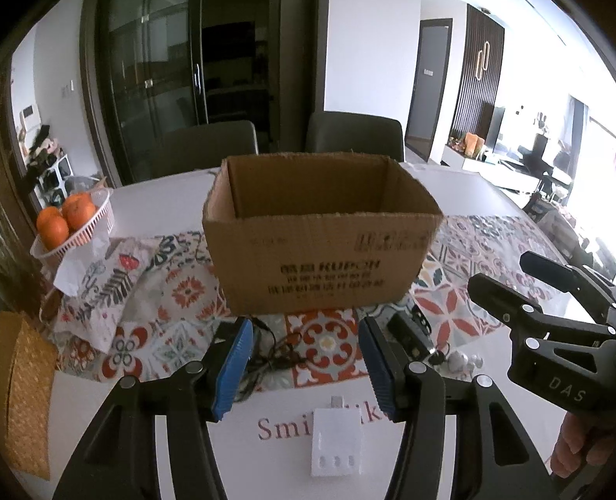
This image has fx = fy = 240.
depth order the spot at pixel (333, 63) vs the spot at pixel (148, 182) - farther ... The spot at pixel (333, 63).
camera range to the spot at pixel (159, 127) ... 122.2 centimetres.
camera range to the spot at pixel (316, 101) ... 123.0 centimetres.
